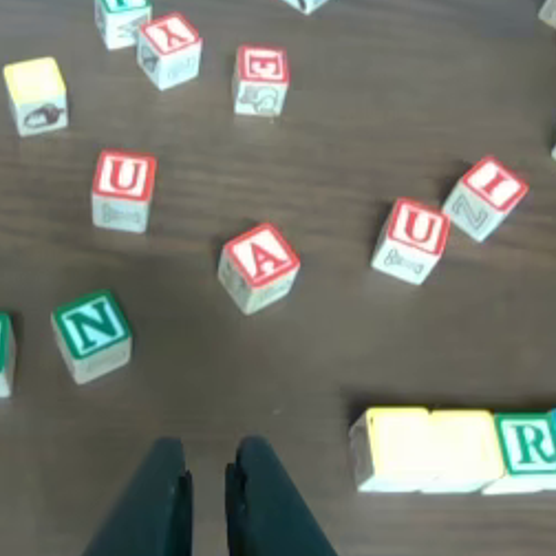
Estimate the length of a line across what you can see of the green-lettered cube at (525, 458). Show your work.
Real size ≈ 3.4 cm
Edges: (525, 413), (525, 490)
Size in pixels = 490 - 413 = 77 px
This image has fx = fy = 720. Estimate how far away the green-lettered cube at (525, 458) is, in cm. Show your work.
Distance from the camera = focal length · real size / size in pixels = 720 · 3.4 / 77 = 31.8 cm
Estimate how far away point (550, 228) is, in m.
0.429
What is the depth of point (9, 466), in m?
0.323
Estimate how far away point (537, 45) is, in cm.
51.9
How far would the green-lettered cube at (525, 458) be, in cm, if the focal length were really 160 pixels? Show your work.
Distance from the camera = focal length · real size / size in pixels = 160 · 3.4 / 77 = 7.1 cm
